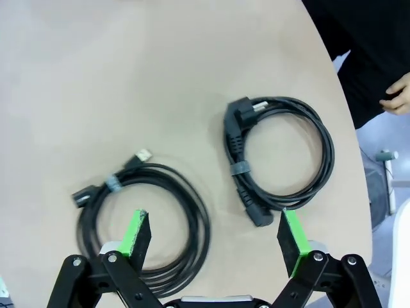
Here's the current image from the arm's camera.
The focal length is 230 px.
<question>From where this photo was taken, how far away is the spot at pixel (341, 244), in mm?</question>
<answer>Roughly 296 millimeters from the viewpoint.</answer>
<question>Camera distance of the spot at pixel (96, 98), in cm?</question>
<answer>The camera is 26.6 centimeters from the spot at pixel (96, 98).</answer>
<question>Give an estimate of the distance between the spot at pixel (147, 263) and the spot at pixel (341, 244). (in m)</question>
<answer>roughly 0.283 meters</answer>
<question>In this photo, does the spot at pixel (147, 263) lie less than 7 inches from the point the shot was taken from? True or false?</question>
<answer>False</answer>
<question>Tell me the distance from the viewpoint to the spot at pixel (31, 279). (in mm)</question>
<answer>The depth is 227 millimeters.</answer>
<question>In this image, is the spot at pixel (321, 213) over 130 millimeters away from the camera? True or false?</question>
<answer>True</answer>
